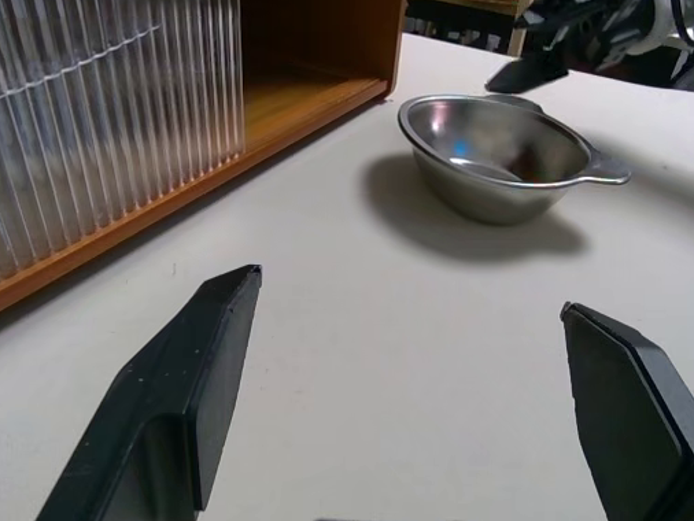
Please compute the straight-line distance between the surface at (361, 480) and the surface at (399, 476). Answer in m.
0.014 m

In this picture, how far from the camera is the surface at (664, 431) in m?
0.071 m

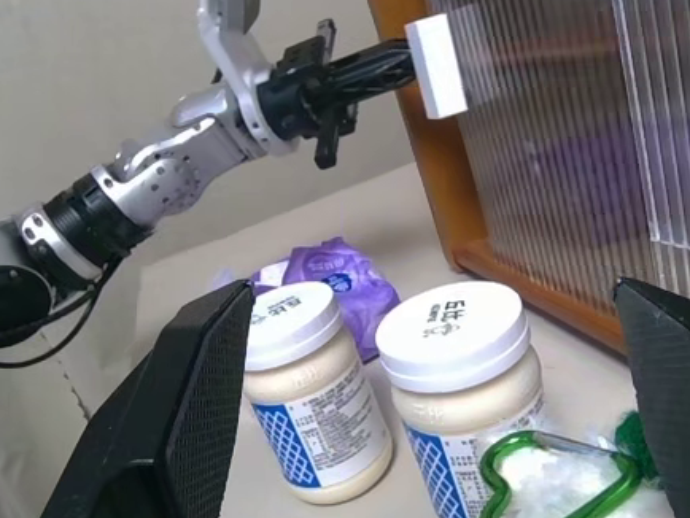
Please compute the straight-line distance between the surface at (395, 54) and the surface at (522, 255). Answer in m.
0.143 m

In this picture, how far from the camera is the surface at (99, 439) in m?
0.072 m

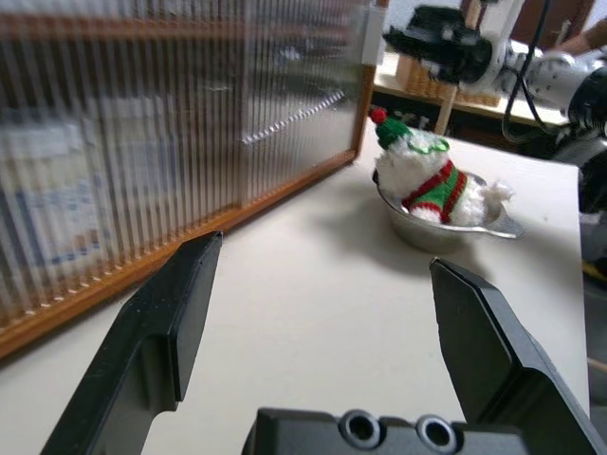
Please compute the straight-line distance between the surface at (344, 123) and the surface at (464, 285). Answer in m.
0.410 m

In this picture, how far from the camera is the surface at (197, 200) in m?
0.304 m

